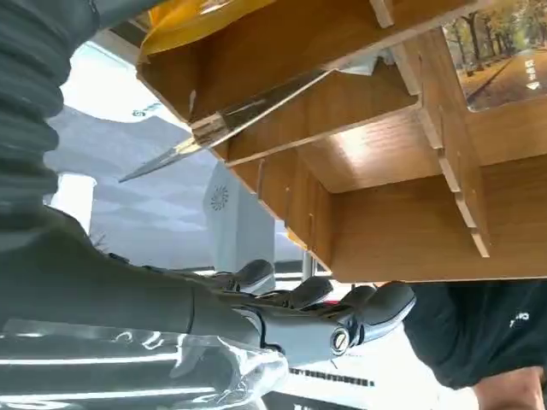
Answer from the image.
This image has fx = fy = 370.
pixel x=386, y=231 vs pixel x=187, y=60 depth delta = 4.8 centimeters
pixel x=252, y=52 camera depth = 15.6 centimeters
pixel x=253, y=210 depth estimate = 128.7 centimeters
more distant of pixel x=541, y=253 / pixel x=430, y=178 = pixel x=430, y=178
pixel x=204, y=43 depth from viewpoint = 18.0 centimeters
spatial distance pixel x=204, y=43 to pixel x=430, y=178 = 14.4 centimeters
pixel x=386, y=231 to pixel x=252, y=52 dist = 13.0 centimeters
